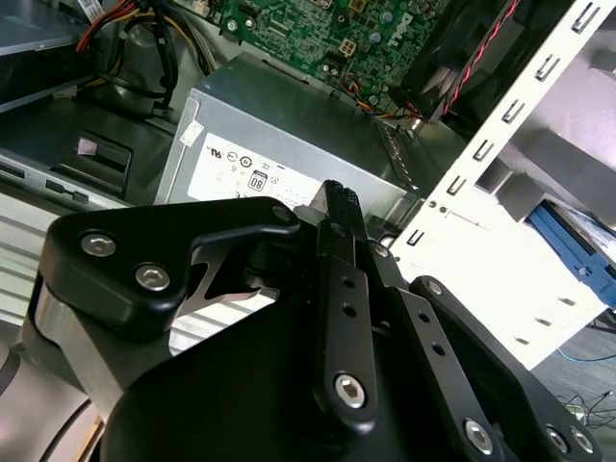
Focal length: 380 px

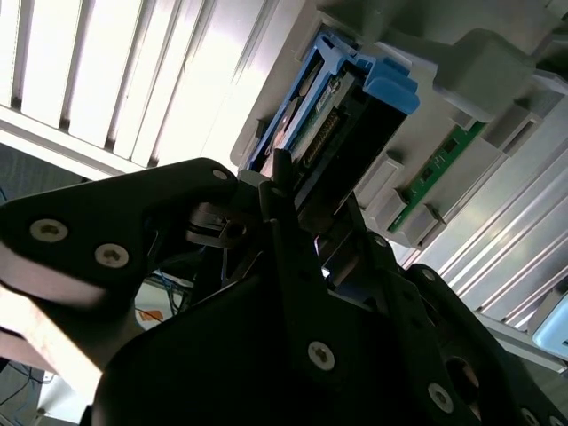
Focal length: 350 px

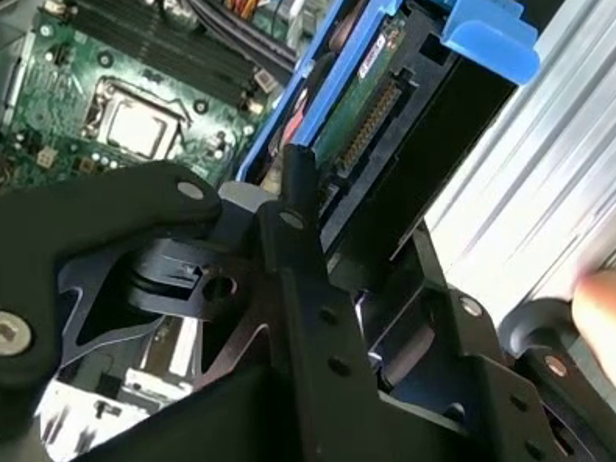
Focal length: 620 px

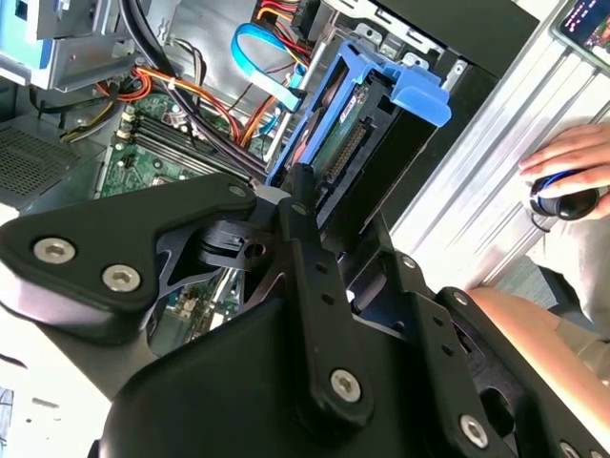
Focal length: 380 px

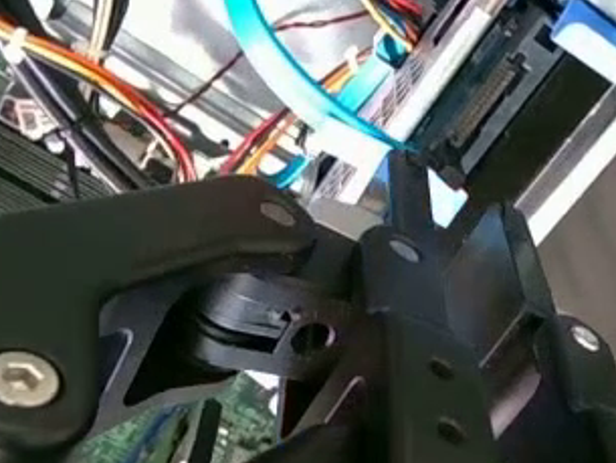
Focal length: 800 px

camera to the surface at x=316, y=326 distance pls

around 112 mm

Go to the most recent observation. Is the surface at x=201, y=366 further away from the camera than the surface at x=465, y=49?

no

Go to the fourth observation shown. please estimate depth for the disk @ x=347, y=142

around 133 mm

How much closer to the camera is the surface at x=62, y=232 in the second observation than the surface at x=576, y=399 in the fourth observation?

309 mm

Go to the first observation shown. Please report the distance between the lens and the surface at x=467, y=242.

around 427 mm

